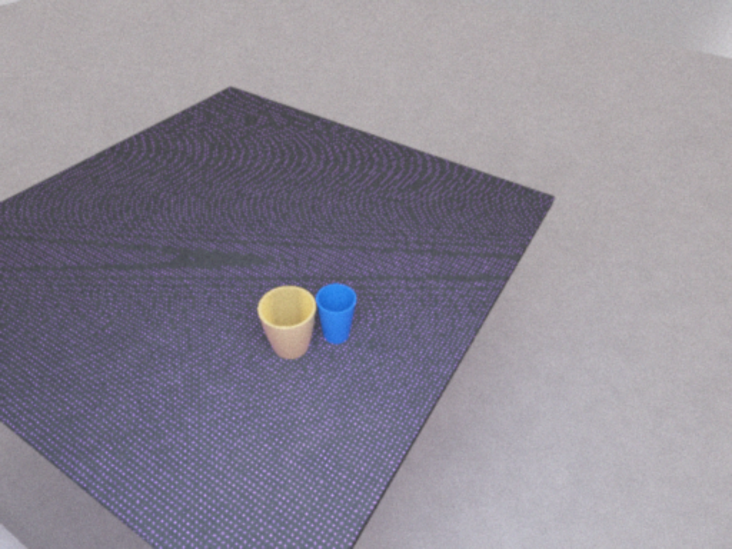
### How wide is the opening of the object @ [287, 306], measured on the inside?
about 3.6 inches

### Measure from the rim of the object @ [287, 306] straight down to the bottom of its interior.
about 4.1 inches

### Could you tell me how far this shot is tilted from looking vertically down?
about 45°

